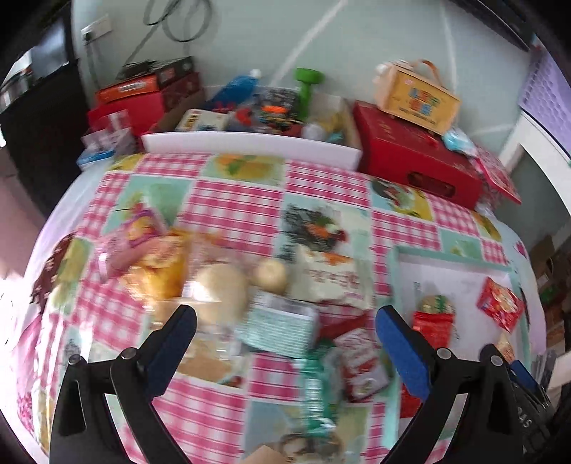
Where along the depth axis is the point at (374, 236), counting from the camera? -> 0.274 m
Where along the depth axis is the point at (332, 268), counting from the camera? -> 0.228 m
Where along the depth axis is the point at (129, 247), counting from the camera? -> 0.200 m
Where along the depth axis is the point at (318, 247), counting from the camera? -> 0.260 m
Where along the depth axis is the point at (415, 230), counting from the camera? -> 0.285 m
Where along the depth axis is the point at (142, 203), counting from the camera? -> 0.260 m
